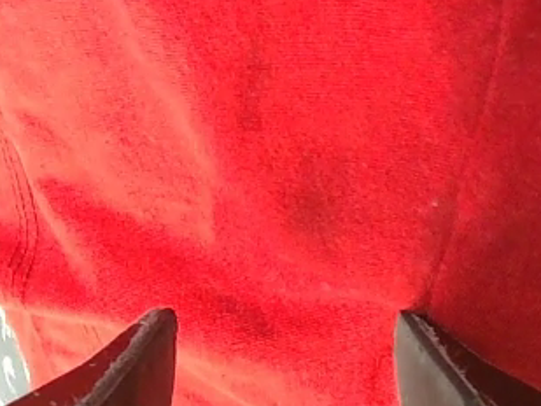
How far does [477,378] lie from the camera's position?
0.322 feet

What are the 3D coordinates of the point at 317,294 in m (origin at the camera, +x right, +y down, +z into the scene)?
(0.011, 0.021, 0.152)

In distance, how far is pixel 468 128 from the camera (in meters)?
0.115

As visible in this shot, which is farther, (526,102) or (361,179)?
(361,179)

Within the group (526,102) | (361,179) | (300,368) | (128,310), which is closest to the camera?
(526,102)

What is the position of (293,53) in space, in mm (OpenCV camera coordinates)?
(4, -28, 128)

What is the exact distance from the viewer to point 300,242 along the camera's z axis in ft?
0.481

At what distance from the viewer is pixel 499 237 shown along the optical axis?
12.0cm

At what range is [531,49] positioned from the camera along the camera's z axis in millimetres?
103

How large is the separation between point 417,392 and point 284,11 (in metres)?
0.072

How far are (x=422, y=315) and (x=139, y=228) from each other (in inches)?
3.09

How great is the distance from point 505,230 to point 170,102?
0.253 feet

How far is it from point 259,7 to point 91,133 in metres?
0.067

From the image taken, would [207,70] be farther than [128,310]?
No

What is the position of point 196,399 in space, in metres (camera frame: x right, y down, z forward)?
(-0.021, 0.057, 0.196)

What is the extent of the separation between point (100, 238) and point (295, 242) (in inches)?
2.57

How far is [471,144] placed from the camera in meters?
0.116

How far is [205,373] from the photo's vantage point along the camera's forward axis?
186 mm

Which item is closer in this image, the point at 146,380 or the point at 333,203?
the point at 146,380

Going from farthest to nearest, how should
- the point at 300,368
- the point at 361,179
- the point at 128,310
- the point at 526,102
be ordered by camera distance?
the point at 128,310
the point at 300,368
the point at 361,179
the point at 526,102

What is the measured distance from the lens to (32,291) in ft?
0.727

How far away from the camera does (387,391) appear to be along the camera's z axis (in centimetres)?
15.4
